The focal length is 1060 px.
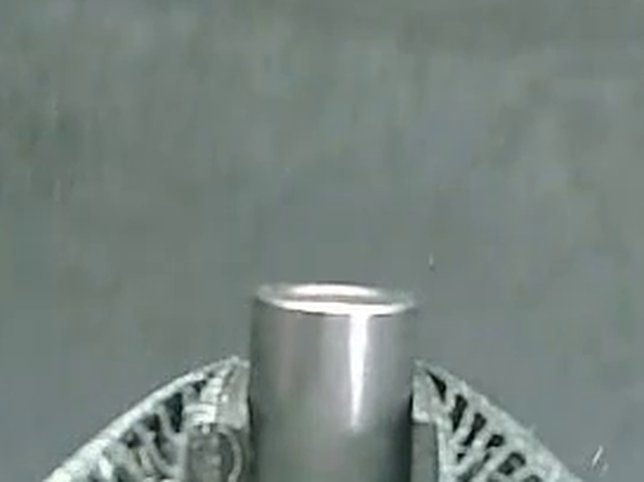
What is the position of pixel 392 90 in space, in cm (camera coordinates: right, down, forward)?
(1.9, -3.9, 27.9)

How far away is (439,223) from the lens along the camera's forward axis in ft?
0.894

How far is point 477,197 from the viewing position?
0.901 ft

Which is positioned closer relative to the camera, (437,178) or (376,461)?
(376,461)

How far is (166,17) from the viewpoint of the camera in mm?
277

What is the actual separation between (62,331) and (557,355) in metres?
0.122

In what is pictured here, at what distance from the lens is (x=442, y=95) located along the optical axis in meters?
0.280

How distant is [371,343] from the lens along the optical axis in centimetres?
12.5

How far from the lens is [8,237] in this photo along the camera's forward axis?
26.1 cm

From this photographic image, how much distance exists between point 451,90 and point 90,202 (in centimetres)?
9.7

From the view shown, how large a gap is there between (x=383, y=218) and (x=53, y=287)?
0.271 feet

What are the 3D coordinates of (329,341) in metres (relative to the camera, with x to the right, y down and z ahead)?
(0.001, 0.012, 0.124)

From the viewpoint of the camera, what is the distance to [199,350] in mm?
259

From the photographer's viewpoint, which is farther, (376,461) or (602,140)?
(602,140)

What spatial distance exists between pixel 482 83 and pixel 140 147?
91 mm

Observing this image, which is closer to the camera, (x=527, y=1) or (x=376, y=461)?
(x=376, y=461)

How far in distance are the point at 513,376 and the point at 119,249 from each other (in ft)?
0.337

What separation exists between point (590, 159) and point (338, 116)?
2.69 inches

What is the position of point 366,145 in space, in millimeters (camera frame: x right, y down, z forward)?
(12, -25, 275)

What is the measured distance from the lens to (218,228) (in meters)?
0.266

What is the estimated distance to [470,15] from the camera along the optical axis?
286 millimetres
